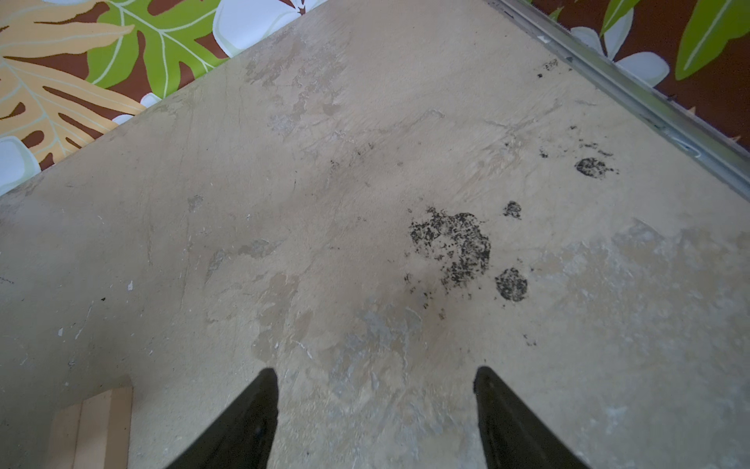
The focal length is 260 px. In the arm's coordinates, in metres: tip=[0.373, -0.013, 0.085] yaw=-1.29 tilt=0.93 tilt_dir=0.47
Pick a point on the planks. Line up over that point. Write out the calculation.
Planks: at (93, 430)
Spot straight below the gripper: (401, 376)
Gap right in the picture ≈ -0.209 m
Gap up in the picture ≈ -0.031 m
Picture right, in the arm's axes = (cos(yaw), sin(yaw)) = (cos(-1.29), sin(-1.29)) = (0.277, -0.961)
Picture up, in the arm's axes = (-sin(yaw), cos(yaw)) = (0.961, 0.277)
Move = gap right · picture right + gap up · picture up = -0.209 · (0.277, -0.961) + (-0.031) · (0.961, 0.277) = (-0.088, 0.192) m
Goal = tip + move = (0.373, -0.013) + (-0.088, 0.192) = (0.285, 0.179) m
Length of the move = √((-0.088)² + 0.192²) = 0.211 m
Lined up before moving (within 0.02 m)? 0.211 ≥ 0.02, so no
